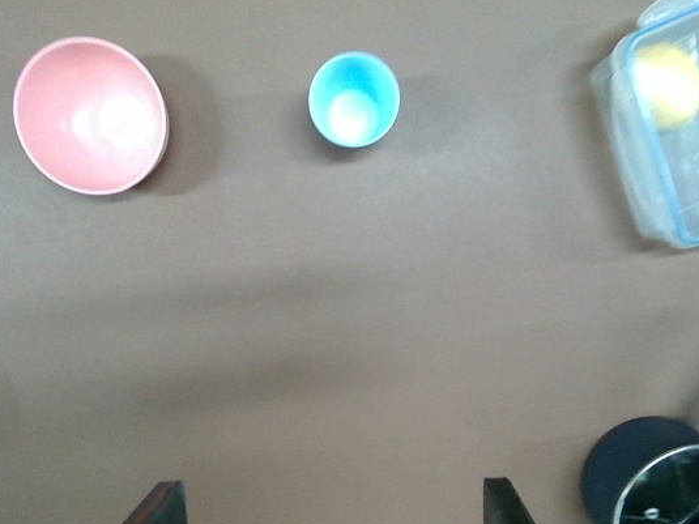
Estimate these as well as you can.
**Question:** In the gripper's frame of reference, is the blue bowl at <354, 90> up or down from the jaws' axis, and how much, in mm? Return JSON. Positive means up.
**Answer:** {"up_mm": 227}

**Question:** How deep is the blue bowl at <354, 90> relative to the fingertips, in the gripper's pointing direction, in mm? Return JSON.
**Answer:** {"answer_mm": 360}

